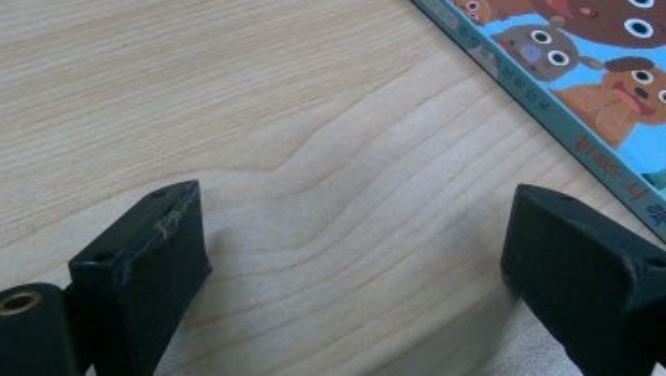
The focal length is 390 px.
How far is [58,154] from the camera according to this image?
0.370 feet

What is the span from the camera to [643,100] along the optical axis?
0.117 m

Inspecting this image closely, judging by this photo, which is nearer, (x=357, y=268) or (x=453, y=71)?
(x=357, y=268)

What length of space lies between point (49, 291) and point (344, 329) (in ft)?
0.200

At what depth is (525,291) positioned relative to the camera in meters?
0.085

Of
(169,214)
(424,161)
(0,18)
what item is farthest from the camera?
(0,18)

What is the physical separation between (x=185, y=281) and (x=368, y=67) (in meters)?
0.090

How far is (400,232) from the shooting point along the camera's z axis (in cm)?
10.6

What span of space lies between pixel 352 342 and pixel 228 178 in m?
0.056

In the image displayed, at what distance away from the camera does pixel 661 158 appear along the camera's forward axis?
108mm

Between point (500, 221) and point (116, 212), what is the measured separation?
0.105 metres

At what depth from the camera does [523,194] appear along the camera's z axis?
3.28 inches

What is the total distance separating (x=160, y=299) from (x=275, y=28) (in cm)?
10.5

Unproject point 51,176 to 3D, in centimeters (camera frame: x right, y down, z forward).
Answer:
(-8.1, -0.3, 11.0)

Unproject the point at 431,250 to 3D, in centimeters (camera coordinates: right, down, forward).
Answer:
(2.6, 1.6, 10.4)

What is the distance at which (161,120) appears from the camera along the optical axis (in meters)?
0.120

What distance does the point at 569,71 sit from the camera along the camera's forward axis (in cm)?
12.1

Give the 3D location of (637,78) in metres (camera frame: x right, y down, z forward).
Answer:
(0.091, -0.033, 0.121)

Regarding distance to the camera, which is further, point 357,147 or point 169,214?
point 357,147

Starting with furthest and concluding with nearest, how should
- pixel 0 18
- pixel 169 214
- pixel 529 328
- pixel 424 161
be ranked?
pixel 0 18, pixel 424 161, pixel 529 328, pixel 169 214

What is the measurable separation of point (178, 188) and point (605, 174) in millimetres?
113

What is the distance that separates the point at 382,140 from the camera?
0.119m

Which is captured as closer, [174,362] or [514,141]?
[174,362]
